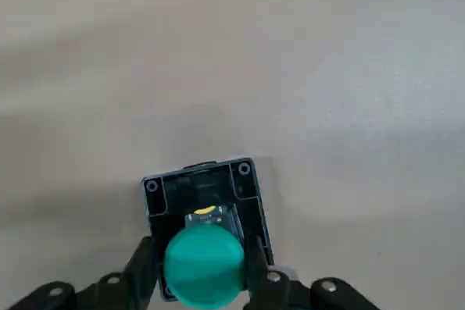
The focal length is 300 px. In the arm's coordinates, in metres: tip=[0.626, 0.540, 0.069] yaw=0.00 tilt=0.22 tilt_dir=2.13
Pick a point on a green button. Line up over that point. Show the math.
Green button: at (204, 267)
Spot straight below the gripper: (203, 247)
Error right in the picture ~ 0.003 m
Error up in the picture ~ -0.005 m
Picture right, in the arm's axes = (cos(yaw), sin(yaw)) = (cos(0.00), sin(0.00)) = (1.000, 0.000)
Picture up, in the arm's axes = (-sin(yaw), cos(yaw)) = (0.000, 1.000)
Move = error right * picture right + error up * picture up = 0.003 * (1.000, 0.000) + (-0.005) * (0.000, 1.000) = (0.003, -0.005) m
Goal = tip + move = (0.626, 0.540) + (0.003, -0.005) = (0.629, 0.535) m
Length of the move = sqrt(0.003**2 + (-0.005)**2) = 0.006 m
Lined up before the move (within 0.02 m)? 0.006 < 0.02, so yes
